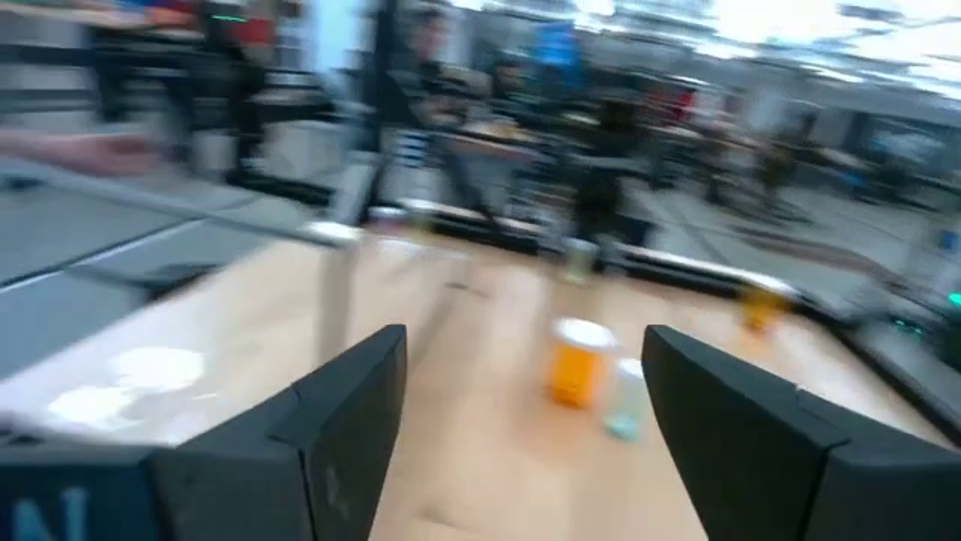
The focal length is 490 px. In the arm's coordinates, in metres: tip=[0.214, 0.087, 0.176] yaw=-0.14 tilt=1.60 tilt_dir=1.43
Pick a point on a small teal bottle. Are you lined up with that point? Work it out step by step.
Small teal bottle: at (625, 415)
Spot straight below the gripper: below the picture
Gap right in the picture ≈ 0.136 m
Gap up in the picture ≈ 0.238 m
Picture right, in the arm's axes = (cos(yaw), sin(yaw)) = (cos(-0.14), sin(-0.14)) = (0.990, -0.140)
Picture up, in the arm's axes = (-sin(yaw), cos(yaw)) = (0.140, 0.990)
Move = gap right × picture right + gap up × picture up = 0.136 × (0.990, -0.140) + 0.238 × (0.140, 0.990) = (0.168, 0.217) m
Goal = tip + move = (0.214, 0.087) + (0.168, 0.217) = (0.382, 0.304) m
Distance to move = √(0.168² + 0.217²) = 0.274 m
Lined up (within 0.02 m)? 0.274 ≥ 0.02, so no
